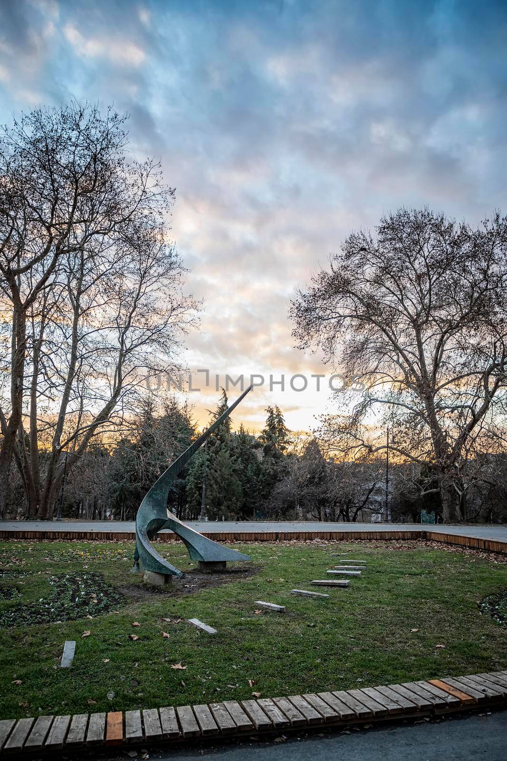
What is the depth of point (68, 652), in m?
5.094
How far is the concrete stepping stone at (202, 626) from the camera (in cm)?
612.5
